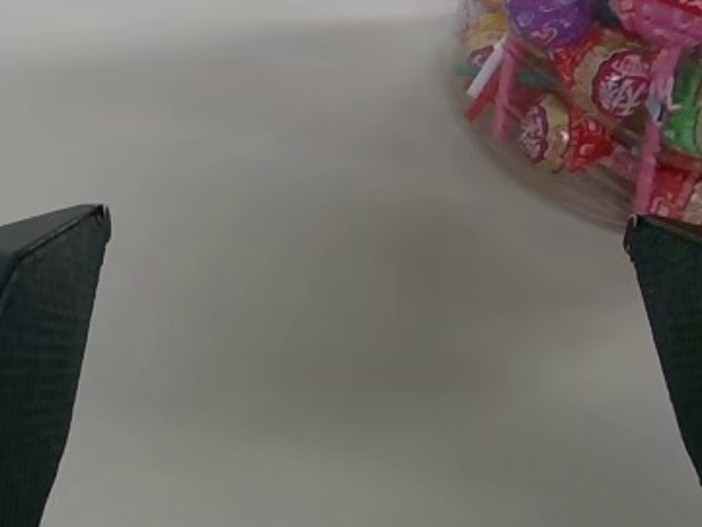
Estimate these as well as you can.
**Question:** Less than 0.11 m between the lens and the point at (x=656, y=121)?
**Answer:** no

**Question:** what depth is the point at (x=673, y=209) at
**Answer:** Roughly 18.7 cm.

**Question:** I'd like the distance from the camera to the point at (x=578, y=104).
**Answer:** Looks like 18.3 cm.

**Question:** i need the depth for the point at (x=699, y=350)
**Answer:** 8.9 cm.

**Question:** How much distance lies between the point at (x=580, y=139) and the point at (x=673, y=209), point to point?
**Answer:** Estimated: 2.7 cm.

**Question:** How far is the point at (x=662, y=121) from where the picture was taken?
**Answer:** It's about 17.2 cm away.

